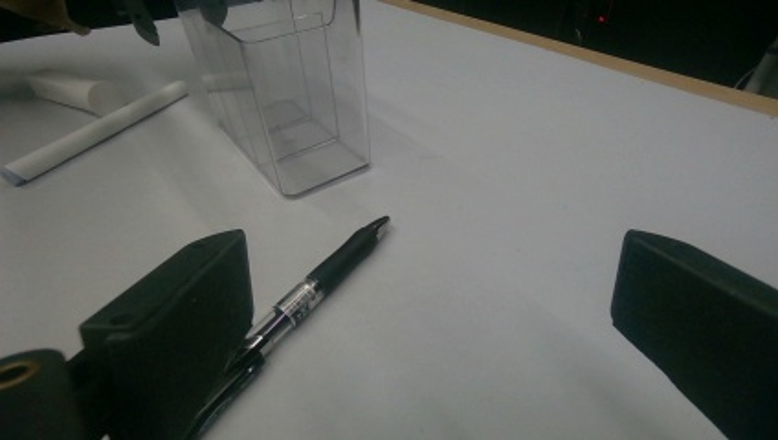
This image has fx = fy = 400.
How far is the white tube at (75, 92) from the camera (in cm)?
29.3
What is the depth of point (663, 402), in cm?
13.6
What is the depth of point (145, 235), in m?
0.205
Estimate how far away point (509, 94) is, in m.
0.336
